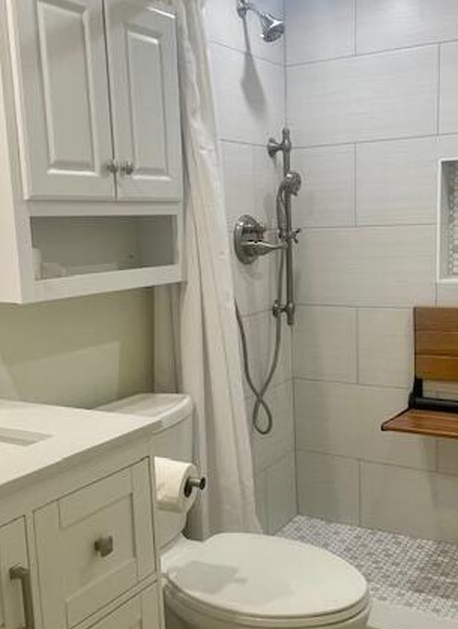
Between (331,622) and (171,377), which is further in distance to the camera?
(171,377)

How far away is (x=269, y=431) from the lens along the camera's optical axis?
9.47 feet

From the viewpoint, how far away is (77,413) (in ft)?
5.26

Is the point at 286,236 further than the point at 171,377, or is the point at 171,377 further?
the point at 286,236

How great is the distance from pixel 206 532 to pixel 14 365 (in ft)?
2.64

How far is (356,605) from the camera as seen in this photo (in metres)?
1.67

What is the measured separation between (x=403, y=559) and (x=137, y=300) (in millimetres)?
1449

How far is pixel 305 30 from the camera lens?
2.88 metres

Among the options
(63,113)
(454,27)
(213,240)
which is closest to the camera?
(63,113)

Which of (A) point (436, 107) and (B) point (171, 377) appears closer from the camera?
(B) point (171, 377)

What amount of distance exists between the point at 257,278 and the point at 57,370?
1044 mm

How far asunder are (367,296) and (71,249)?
1320mm

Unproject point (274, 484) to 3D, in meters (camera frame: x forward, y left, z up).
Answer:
(2.95, -0.19, -0.70)

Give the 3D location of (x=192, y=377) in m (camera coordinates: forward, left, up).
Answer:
(2.17, 0.11, -0.19)

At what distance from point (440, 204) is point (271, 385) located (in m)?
0.96

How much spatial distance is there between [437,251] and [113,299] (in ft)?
4.18

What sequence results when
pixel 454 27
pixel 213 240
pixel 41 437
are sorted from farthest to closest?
pixel 454 27, pixel 213 240, pixel 41 437

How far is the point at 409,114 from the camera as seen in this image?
2711mm

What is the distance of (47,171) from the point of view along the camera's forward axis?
1699mm

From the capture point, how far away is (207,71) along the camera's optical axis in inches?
84.5

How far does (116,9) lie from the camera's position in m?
1.89

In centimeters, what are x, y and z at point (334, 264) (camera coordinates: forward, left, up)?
(293, -43, 20)

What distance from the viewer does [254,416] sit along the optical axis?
280 centimetres
